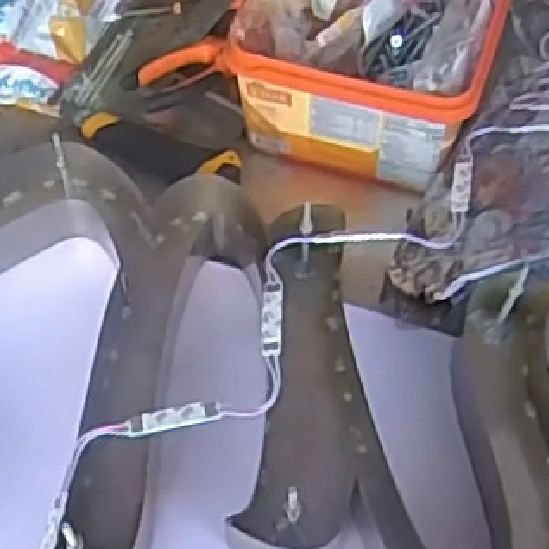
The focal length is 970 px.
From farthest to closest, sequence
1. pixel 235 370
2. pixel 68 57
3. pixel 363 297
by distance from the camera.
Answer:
1. pixel 68 57
2. pixel 363 297
3. pixel 235 370

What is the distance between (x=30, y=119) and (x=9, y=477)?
0.313 metres

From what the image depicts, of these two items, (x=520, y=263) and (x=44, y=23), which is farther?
(x=44, y=23)

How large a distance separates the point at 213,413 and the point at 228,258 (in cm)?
16.7

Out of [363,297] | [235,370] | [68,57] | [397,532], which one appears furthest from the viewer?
[68,57]

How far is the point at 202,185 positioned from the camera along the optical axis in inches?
29.00

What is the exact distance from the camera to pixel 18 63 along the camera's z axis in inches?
31.99

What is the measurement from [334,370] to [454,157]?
0.189 m

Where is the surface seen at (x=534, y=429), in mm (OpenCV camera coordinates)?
(174, 103, 664)

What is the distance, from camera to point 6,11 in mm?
809

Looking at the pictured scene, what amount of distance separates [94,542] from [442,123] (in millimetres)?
374

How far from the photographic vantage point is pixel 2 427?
0.660m

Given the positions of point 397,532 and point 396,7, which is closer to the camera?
point 397,532

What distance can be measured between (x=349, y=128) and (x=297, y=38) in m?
0.085

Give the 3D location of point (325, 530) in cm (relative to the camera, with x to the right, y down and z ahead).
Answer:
(3.2, 16.2, 62.3)

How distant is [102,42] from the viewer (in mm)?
856

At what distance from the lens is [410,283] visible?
2.240 feet

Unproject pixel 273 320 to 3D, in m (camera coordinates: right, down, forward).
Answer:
(-0.001, 0.030, 0.645)

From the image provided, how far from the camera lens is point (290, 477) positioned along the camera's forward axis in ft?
2.120

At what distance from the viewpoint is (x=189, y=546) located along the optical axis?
0.621 m

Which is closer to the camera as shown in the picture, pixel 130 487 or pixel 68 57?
pixel 130 487

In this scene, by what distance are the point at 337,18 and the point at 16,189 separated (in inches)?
11.35

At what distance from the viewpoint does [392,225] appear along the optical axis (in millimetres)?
776
